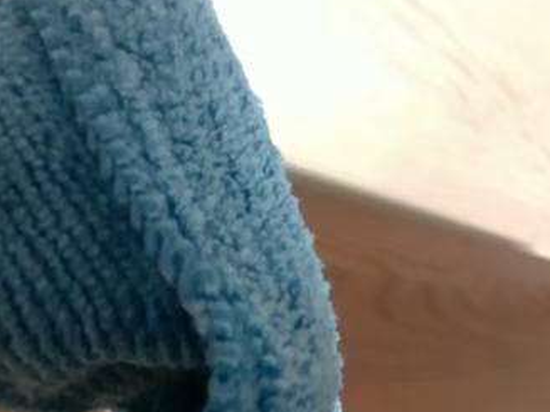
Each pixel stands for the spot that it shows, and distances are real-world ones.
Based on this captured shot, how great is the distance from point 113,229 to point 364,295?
42.7 cm

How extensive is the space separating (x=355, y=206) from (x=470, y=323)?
0.736 ft

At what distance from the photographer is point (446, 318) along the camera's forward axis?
1.880 feet

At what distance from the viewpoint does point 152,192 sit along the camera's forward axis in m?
0.065

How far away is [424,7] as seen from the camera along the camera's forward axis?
316 mm

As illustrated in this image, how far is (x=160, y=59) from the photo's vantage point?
0.228 ft

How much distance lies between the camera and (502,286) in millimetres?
703

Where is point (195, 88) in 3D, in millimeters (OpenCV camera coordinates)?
(-10, -15, 72)

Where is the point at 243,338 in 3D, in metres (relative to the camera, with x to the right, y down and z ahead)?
(-0.004, 0.016, 0.063)

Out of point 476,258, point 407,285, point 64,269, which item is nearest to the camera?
point 64,269

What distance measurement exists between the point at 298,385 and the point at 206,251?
0.019 m

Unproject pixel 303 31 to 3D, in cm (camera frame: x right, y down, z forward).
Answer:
(1.6, -10.0, 31.8)

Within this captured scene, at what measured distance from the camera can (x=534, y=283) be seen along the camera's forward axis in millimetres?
796

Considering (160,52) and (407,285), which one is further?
(407,285)

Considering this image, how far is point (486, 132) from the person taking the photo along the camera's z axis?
1.535ft

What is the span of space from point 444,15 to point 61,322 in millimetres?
312

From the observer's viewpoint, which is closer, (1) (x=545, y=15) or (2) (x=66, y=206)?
(2) (x=66, y=206)

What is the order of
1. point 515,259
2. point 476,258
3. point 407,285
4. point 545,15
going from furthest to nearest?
point 515,259, point 476,258, point 407,285, point 545,15

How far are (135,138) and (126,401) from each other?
3.8 centimetres

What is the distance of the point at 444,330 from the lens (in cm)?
56.4

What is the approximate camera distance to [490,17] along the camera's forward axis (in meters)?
0.331

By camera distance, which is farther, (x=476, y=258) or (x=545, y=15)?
(x=476, y=258)
